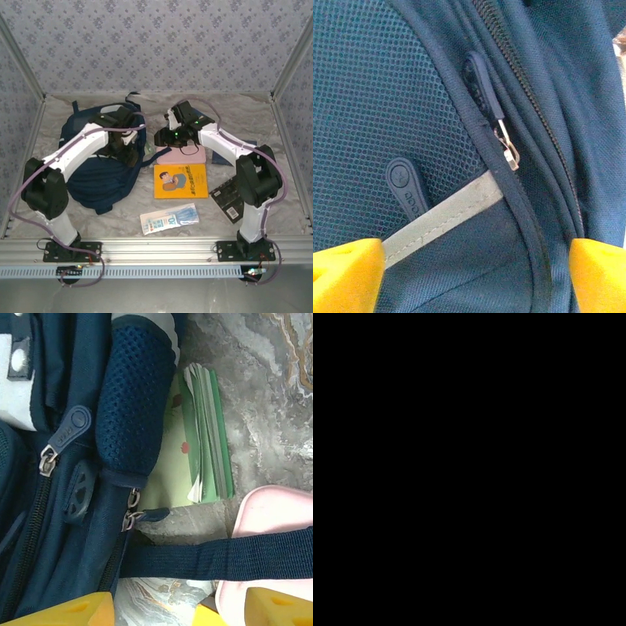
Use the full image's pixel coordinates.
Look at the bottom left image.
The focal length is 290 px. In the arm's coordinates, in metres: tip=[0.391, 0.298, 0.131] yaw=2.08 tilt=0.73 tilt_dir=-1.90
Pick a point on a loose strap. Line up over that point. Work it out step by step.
Loose strap: at (249, 550)
Where the gripper would land: (250, 564)
Offset right in the picture ≈ -0.001 m
Offset up in the picture ≈ 0.007 m
Picture right, in the arm's axes = (cos(yaw), sin(yaw)) = (cos(2.08), sin(2.08)) = (-0.487, 0.873)
Picture up, in the arm's axes = (-sin(yaw), cos(yaw)) = (-0.873, -0.487)
Move = offset right × picture right + offset up × picture up = -0.001 × (-0.487, 0.873) + 0.007 × (-0.873, -0.487) = (-0.006, -0.004) m
Goal = tip + move = (0.391, 0.298) + (-0.006, -0.004) = (0.385, 0.294) m
Length of the move = √((-0.006)² + (-0.004)²) = 0.007 m
Lined up before moving (within 0.02 m)? 0.007 < 0.02, so yes
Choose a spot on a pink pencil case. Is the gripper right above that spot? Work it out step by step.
Pink pencil case: at (309, 515)
Where the gripper would land: (250, 564)
Offset right in the picture ≈ 0.030 m
Offset up in the picture ≈ 0.027 m
Picture right, in the arm's axes = (cos(yaw), sin(yaw)) = (cos(2.08), sin(2.08)) = (-0.487, 0.873)
Picture up, in the arm's axes = (-sin(yaw), cos(yaw)) = (-0.873, -0.487)
Move = offset right × picture right + offset up × picture up = 0.030 × (-0.487, 0.873) + 0.027 × (-0.873, -0.487) = (-0.038, 0.013) m
Goal = tip + move = (0.391, 0.298) + (-0.038, 0.013) = (0.353, 0.311) m
Length of the move = √((-0.038)² + 0.013²) = 0.040 m
Lined up (within 0.02 m)? 0.040 ≥ 0.02, so no
